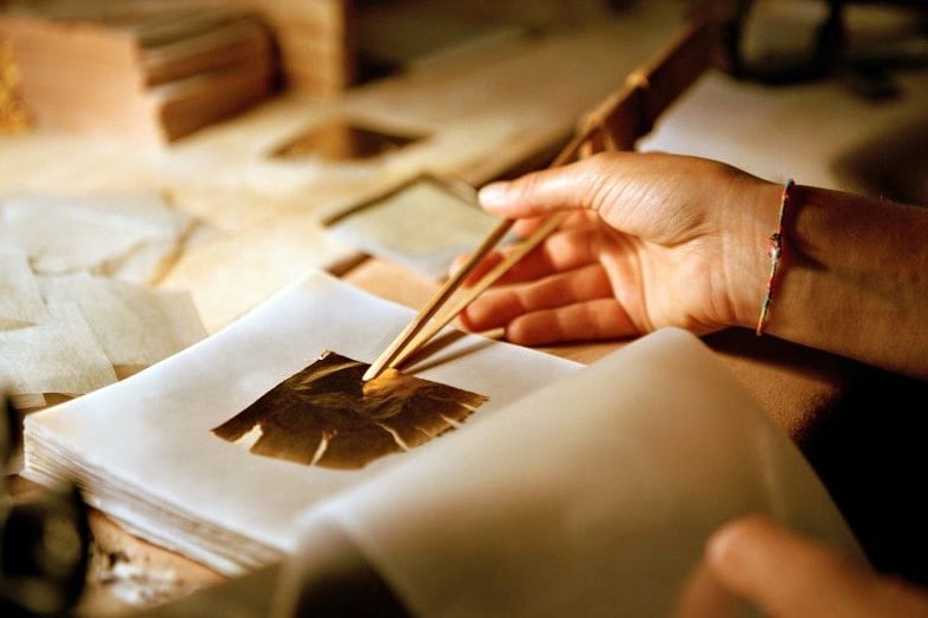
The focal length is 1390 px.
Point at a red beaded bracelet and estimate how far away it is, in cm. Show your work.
Location: (775, 260)
Endpoints: (759, 335), (789, 179)
Apparent span = √((789 − 759)² + (335 − 179)²) = 159 px
True span ≈ 5.5 cm
Distance = focal length × true span / apparent span = 1390 × 5.5 / 159 = 48.1 cm
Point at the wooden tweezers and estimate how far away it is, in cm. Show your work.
Location: (586, 143)
Endpoints: (367, 380), (706, 22)
Apparent span = √((706 − 367)² + (380 − 22)²) = 493 px
True span ≈ 20.2 cm
Distance = focal length × true span / apparent span = 1390 × 20.2 / 493 = 57.0 cm
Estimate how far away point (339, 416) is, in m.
0.445
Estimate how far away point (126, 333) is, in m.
0.495
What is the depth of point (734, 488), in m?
0.397
